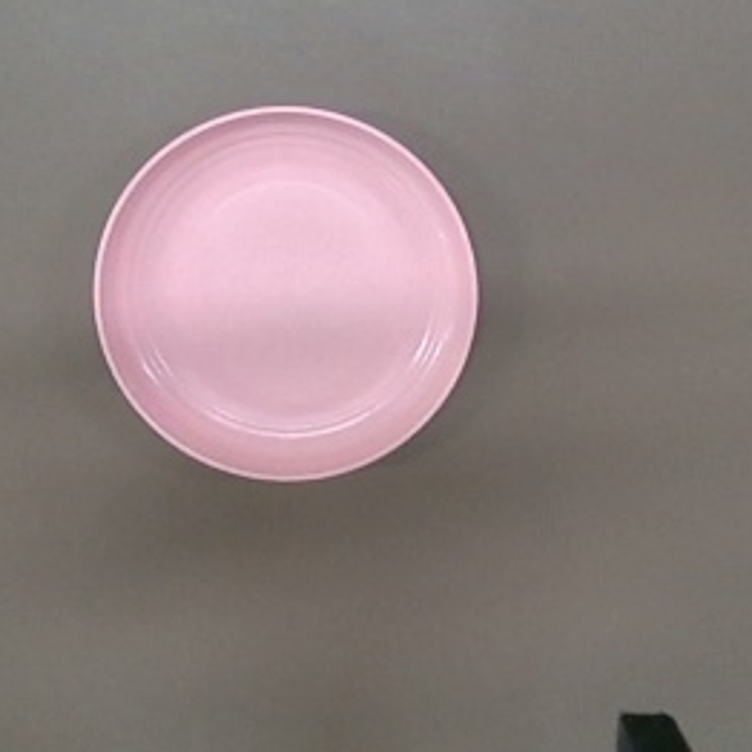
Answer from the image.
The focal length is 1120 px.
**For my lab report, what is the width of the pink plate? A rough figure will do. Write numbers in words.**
Twenty centimetres.

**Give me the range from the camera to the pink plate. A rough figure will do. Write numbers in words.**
Sixty centimetres.

